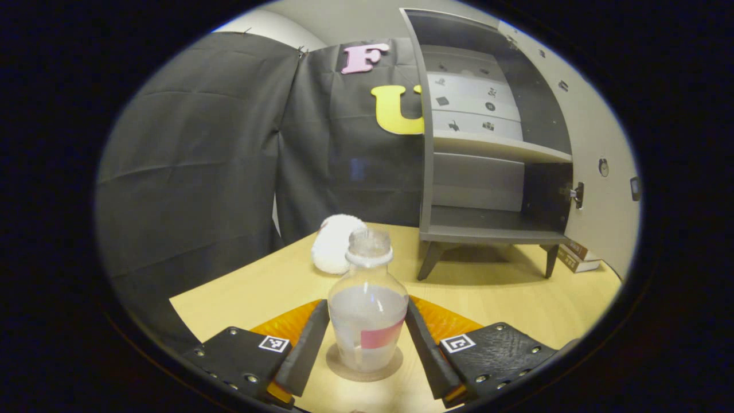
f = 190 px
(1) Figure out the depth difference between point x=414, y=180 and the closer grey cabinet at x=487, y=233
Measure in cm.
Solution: ~46.2cm
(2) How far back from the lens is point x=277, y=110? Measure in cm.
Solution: ~84.7cm
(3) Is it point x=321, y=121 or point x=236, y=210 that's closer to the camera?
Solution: point x=236, y=210
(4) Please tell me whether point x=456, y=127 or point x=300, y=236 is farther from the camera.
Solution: point x=300, y=236
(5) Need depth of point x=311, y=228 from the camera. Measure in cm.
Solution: ~101.9cm
